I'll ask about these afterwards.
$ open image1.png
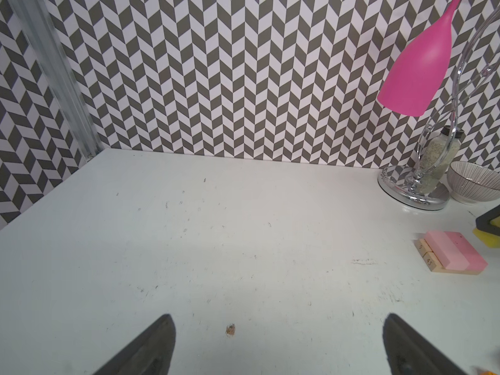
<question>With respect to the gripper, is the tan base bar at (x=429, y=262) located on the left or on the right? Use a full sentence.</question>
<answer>Relative to the end effector, the tan base bar at (x=429, y=262) falls on the right.</answer>
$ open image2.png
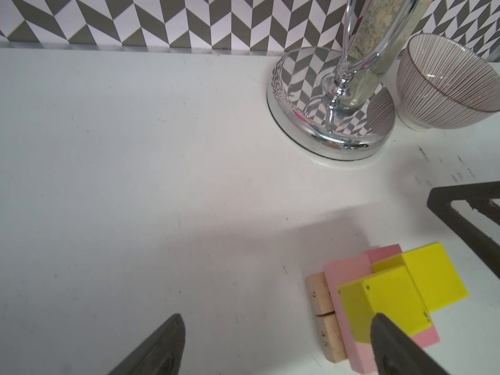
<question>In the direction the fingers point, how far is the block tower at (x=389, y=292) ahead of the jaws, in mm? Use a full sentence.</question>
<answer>Along the gripper's pointing direction, the block tower at (x=389, y=292) lies ahead of the fingertips by 16 mm.</answer>
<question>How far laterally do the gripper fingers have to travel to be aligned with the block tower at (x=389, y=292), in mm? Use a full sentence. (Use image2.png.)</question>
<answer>Relative to the jaws, the side-to-side position of the block tower at (x=389, y=292) is 60 mm to the right.</answer>
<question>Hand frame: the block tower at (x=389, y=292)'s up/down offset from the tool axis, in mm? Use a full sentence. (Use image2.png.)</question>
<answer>In the end effector frame, the vertical misalignment between the approach axis and the block tower at (x=389, y=292) is 2 mm up.</answer>
